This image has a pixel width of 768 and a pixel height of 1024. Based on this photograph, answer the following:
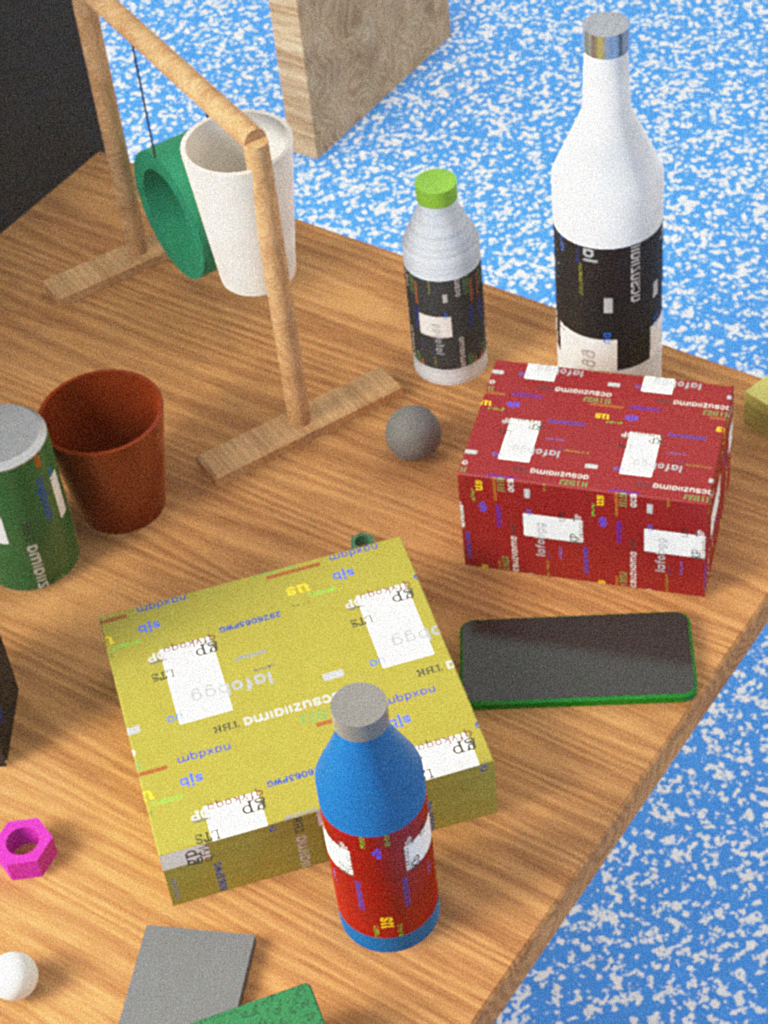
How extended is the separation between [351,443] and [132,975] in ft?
1.51

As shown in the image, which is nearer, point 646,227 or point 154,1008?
point 154,1008

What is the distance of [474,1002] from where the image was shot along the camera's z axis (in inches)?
44.86

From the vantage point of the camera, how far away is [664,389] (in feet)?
4.44

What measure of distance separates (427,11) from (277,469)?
196.5 cm

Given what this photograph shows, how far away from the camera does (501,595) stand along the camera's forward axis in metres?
1.35

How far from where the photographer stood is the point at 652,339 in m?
1.44

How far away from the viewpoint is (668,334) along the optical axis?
2778mm

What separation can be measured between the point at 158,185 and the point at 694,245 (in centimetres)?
149.3

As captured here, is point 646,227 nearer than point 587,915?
Yes

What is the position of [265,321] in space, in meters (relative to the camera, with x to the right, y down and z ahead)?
(-0.093, -0.149, 1.581)

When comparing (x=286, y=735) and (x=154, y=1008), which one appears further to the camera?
(x=286, y=735)

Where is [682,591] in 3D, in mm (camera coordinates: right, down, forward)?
(198, 53, 1339)

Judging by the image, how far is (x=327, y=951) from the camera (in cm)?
117.1

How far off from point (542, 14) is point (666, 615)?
2250 millimetres

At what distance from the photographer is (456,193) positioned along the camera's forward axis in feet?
4.63

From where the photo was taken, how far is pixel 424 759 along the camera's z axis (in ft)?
3.93

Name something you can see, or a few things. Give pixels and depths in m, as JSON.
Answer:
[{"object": "ball", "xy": [413, 433], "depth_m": 1.425}, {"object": "cup", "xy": [237, 197], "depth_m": 1.328}]
